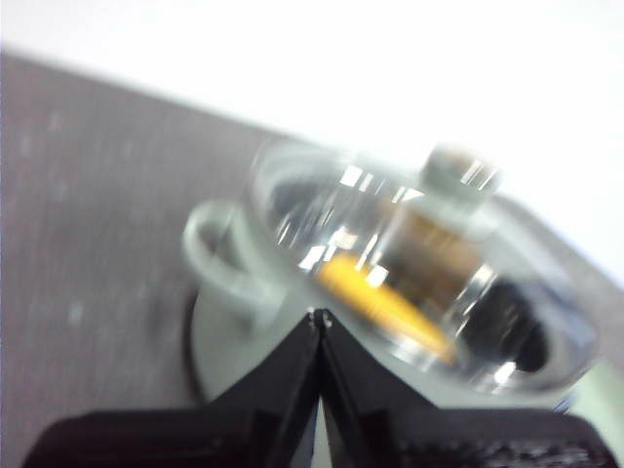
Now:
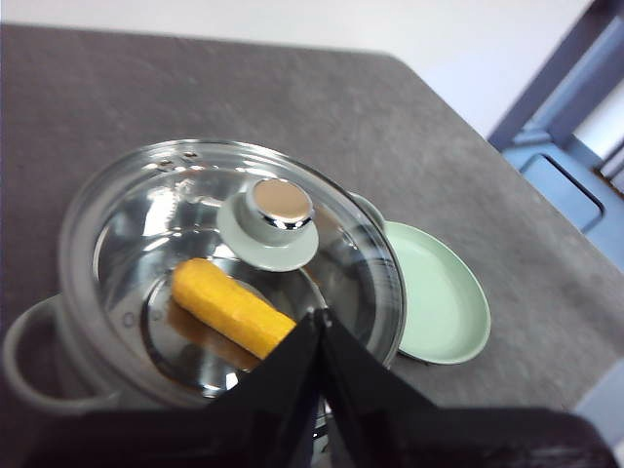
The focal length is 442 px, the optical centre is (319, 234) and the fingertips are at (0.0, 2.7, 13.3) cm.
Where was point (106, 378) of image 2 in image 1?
[268, 260]
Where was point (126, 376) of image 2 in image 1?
[289, 263]
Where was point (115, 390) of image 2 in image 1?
[274, 279]
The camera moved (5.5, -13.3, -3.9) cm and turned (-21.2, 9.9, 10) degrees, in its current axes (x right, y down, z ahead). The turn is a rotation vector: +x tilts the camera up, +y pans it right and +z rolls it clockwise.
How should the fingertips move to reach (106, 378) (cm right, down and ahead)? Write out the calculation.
In image 1: (268, 260)
Lens distortion: small
Corrected for the turn = (268, 260) rotated by (21.2, -9.9, -10) degrees = (174, 107)
Parallax in y = 107 − 378 = -271 px
Pixels from centre = 107 − 234 = -127 px
Depth = (focal length × move down − pixels from centre × move ahead) / parallax = (442 × (-13.3) − (-127) × (-3.9)) / (-271) = (-5878.6 − 495.3) / (-271) = -6373.9 / (-271) = 23.5 cm
Right of the camera = (x − centre x) × depth / focal length = (106 − 319) × 23.5 / 442 = -11.3 cm
Down from the camera = (y − centre y) × depth / focal length = (378 − 234) × 23.5 / 442 = 7.7 cm
Offset = (right, down, depth) − fingertips = (-11.3, 7.7, 23.5) − (0.0, 2.7, 13.3) = (-11.3, 5.0, 10.2) cm
Would closing now pinch that exact spot? no
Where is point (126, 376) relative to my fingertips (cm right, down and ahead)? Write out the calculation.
In image 1: (289, 263)
Lens distortion: small
Corrected for the turn = (289, 263) rotated by (21.2, -9.9, -10) degrees = (198, 106)
Parallax in y = 106 − 376 = -270 px
Pixels from centre = 106 − 234 = -128 px
Depth = (focal length × move down − pixels from centre × move ahead) / parallax = (442 × (-13.3) − (-128) × (-3.9)) / (-270) = (-5878.6 − 499.2) / (-270) = -6377.8 / (-270) = 23.6 cm
Right of the camera = (x − centre x) × depth / focal length = (126 − 319) × 23.6 / 442 = -10.3 cm
Down from the camera = (y − centre y) × depth / focal length = (376 − 234) × 23.6 / 442 = 7.6 cm
Offset = (right, down, depth) − fingertips = (-10.3, 7.6, 23.6) − (0.0, 2.7, 13.3) = (-10.3, 4.9, 10.3) cm
Would closing now pinch that exact spot? no
